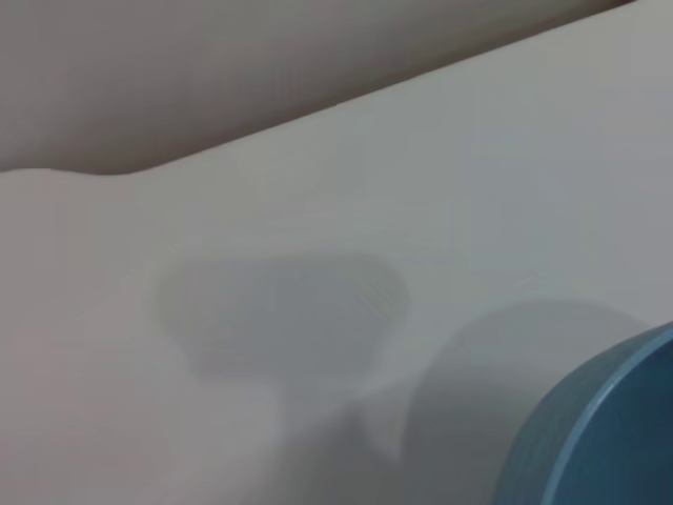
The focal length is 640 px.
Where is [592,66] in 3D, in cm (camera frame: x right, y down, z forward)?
(13.8, -9.9, 33.9)

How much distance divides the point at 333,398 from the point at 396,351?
0.032 metres

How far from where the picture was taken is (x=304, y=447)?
24.4 cm

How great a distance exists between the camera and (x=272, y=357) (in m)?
0.258

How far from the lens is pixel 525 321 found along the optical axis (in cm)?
27.2

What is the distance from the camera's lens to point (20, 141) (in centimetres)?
29.8

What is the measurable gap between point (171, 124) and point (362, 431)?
0.183 metres

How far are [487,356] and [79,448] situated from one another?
0.532 ft

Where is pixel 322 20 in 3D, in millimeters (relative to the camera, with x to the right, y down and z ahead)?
(-3, -114, 313)

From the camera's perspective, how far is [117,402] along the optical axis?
0.247 meters

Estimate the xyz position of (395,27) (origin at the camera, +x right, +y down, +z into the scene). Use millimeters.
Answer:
(35, -121, 341)

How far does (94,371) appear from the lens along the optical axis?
0.252 meters

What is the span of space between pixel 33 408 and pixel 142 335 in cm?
4.7

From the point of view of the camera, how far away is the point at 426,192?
0.298m

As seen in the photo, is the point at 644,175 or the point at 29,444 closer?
the point at 29,444

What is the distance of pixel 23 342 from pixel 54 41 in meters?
0.121

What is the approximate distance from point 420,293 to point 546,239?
0.214 ft

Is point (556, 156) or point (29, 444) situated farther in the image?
point (556, 156)

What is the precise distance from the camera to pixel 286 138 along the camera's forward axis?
0.307 m

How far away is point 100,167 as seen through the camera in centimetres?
33.5
